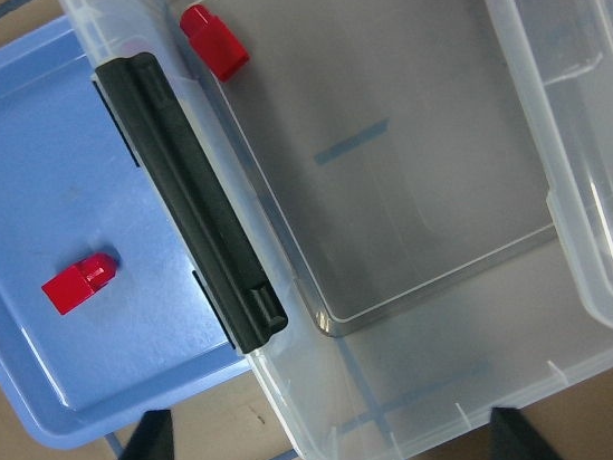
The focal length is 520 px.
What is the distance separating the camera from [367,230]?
467 mm

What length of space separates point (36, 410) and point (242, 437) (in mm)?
191

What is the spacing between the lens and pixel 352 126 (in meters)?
0.453

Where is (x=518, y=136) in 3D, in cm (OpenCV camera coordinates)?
(18.6, -8.2, 45.6)

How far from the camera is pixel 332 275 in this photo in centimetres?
47.2

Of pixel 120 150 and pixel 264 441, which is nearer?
pixel 120 150

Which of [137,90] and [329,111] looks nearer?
[137,90]

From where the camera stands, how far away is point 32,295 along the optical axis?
1.549ft

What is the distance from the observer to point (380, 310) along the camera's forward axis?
47.8 centimetres

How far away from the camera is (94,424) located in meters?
0.471

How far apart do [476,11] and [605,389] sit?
0.367 metres

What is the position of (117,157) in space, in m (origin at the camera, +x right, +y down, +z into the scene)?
(-0.168, -0.064, 0.455)

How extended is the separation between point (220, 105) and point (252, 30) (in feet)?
0.226

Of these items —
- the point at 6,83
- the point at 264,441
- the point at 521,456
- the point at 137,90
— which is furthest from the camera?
the point at 264,441

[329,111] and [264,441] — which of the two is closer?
[329,111]

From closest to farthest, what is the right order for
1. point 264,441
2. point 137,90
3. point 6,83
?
point 137,90, point 6,83, point 264,441

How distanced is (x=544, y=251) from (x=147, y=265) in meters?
0.359

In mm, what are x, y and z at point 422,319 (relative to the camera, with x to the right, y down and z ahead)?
(107, 83, 479)

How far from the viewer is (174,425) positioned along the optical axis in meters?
0.495

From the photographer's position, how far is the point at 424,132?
454 millimetres

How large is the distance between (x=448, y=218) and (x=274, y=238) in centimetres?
15.7

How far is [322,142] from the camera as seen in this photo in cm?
45.4

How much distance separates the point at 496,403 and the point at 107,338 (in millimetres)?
342
